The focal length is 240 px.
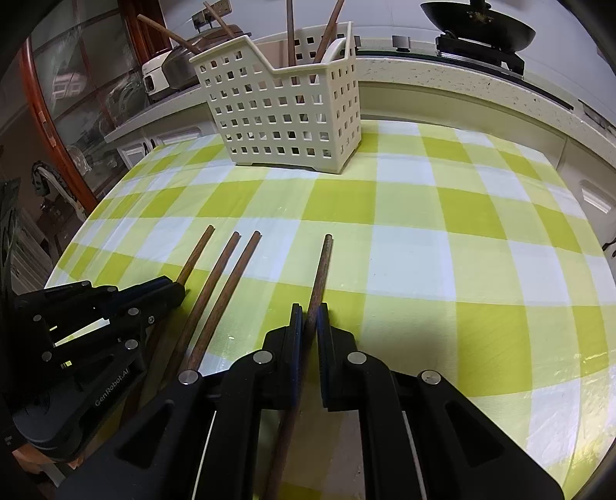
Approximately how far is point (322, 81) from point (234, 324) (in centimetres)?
18.5

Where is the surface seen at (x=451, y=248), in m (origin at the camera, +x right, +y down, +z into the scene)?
(0.099, -0.004, 0.147)

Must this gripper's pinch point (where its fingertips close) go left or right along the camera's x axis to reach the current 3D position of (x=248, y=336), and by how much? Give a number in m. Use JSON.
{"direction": "left", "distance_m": 0.037}

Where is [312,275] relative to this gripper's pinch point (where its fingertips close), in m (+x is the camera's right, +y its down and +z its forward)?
(0.000, -0.023, 0.023)

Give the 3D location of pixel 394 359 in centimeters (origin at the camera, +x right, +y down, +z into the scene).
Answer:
(4.4, 5.5, 11.0)

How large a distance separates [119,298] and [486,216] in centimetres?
27.9

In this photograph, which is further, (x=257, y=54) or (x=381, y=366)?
(x=257, y=54)

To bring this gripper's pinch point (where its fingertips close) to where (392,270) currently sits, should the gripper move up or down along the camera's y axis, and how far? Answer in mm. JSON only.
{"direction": "up", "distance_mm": 26}

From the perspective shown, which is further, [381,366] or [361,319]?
[361,319]

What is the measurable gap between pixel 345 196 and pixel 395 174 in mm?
59

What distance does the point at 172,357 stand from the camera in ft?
0.416

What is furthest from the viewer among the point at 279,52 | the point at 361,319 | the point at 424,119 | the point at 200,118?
the point at 200,118

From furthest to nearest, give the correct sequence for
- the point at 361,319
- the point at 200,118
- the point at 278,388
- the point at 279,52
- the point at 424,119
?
the point at 200,118 > the point at 424,119 > the point at 279,52 > the point at 361,319 > the point at 278,388

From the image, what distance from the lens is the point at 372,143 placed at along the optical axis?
0.253m

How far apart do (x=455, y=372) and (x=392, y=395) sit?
6.7 cm

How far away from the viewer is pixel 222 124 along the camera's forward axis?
0.738ft

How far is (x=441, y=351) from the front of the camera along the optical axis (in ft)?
0.350

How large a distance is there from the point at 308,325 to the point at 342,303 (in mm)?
24

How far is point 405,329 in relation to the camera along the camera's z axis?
119 millimetres

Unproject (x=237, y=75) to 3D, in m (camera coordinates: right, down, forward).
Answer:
(-0.067, -0.165, 0.165)

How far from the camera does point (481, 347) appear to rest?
0.332 feet

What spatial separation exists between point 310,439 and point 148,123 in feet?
2.754

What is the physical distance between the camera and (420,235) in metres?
0.158

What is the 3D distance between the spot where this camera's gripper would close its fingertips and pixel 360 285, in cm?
3.7

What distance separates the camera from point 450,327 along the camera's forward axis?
11.4cm

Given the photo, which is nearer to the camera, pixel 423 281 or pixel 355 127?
pixel 423 281

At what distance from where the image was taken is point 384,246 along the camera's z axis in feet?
0.518
